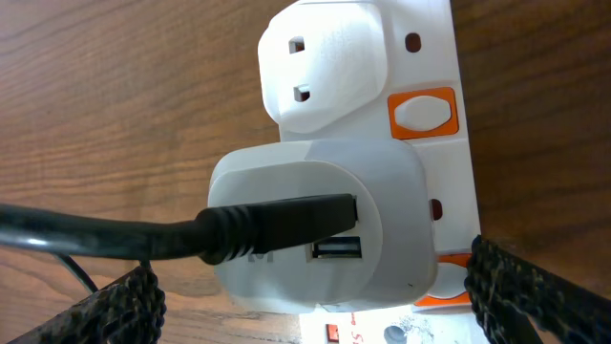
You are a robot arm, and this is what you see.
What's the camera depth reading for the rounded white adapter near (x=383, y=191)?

7.2 centimeters

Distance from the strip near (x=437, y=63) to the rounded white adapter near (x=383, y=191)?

5.4 centimeters

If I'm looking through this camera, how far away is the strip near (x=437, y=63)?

10.0 centimeters

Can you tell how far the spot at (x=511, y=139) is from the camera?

11.0 centimeters

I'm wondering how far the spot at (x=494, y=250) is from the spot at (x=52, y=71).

29.6 centimeters

